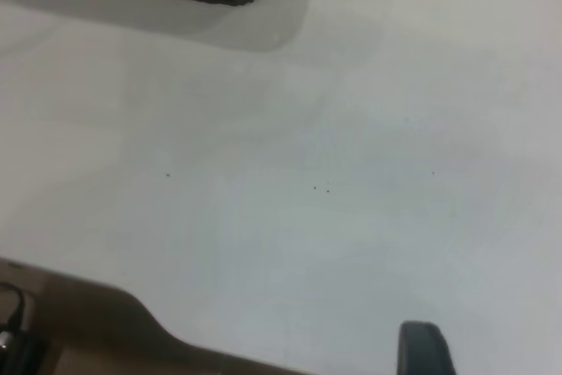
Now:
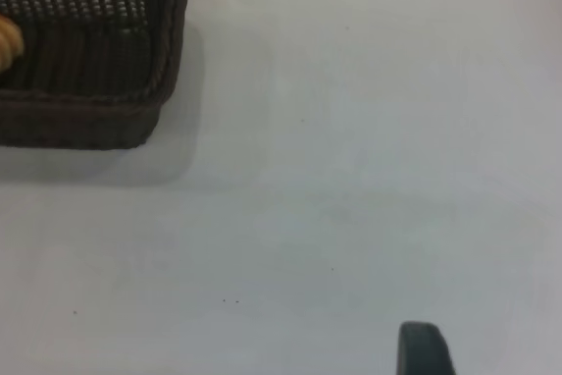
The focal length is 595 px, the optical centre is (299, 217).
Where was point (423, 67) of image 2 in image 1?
out of view
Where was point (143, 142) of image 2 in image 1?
[252, 0]
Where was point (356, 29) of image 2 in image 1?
out of view
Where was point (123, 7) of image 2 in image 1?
out of view
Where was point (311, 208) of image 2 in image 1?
[423, 101]
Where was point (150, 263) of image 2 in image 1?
[245, 136]
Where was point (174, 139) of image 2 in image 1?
[284, 1]
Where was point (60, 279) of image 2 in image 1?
[154, 138]
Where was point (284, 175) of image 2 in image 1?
[399, 58]
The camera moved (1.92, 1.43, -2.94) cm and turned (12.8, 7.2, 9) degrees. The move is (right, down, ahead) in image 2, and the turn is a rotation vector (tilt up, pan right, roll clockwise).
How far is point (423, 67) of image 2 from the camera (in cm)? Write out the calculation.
Match in image 1: out of view, so can't triangulate
Estimated depth: about 61.2 cm
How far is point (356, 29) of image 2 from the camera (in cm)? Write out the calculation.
Match in image 1: out of view, so can't triangulate
Estimated depth: about 63.4 cm
